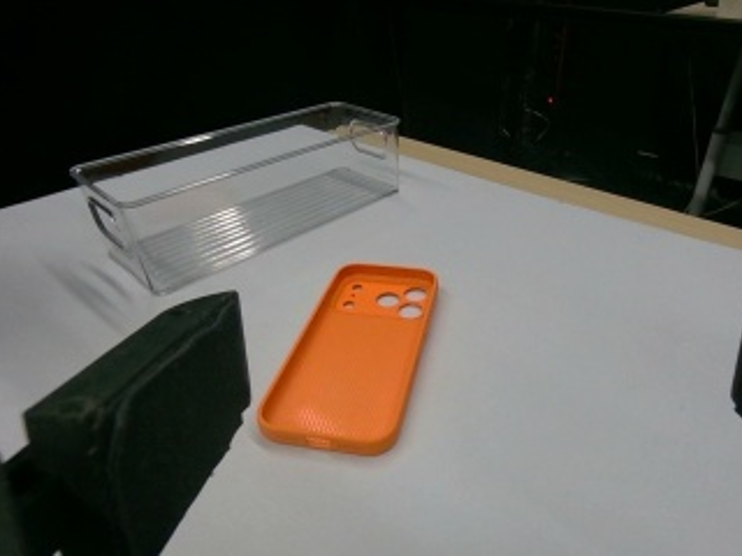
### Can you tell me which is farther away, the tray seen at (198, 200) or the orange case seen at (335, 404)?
The tray is deeper.

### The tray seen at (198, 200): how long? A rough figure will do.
I'd say 26 cm.

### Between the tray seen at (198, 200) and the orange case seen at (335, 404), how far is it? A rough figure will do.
Somewhere around 19 cm.

